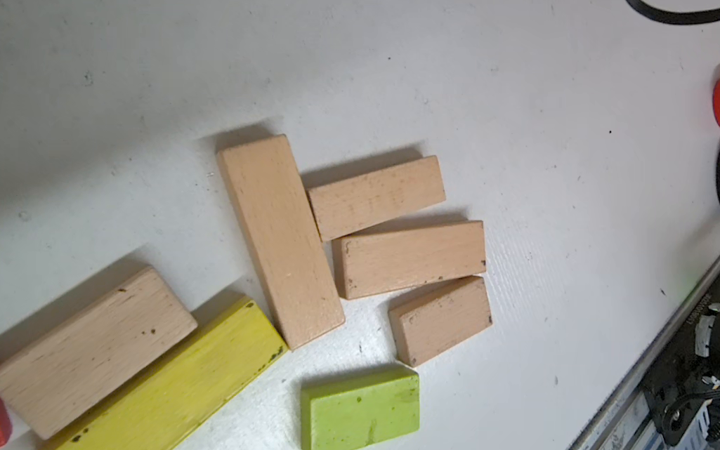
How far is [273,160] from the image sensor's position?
0.22 meters

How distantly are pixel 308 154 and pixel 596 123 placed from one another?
0.728ft

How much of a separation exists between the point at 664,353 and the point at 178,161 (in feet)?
1.26

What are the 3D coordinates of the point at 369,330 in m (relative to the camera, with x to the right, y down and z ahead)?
(0.007, 0.053, 0.255)

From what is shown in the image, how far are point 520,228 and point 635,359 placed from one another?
6.54 inches

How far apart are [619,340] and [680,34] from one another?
0.857ft

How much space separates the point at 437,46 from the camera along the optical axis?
26.9 cm

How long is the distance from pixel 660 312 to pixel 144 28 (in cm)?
40.3

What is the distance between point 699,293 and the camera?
39.0 centimetres

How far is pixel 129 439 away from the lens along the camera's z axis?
20.2 cm

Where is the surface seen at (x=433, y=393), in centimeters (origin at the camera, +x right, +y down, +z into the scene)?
(4.4, 9.2, 27.1)

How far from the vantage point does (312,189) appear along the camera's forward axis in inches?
9.02

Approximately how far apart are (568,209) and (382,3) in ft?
0.59

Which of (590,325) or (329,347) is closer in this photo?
(329,347)

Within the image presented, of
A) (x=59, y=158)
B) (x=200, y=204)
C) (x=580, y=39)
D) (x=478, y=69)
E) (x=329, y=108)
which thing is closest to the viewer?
(x=59, y=158)

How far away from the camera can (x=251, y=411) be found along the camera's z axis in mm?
233

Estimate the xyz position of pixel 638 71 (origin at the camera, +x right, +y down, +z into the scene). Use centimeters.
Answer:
(22.8, -11.8, 34.7)

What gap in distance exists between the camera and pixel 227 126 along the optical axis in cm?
22.6

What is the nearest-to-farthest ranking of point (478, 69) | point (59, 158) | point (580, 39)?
point (59, 158), point (478, 69), point (580, 39)

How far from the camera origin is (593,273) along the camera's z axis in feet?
1.07

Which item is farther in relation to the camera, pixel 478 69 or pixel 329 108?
pixel 478 69

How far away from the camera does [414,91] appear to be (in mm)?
263
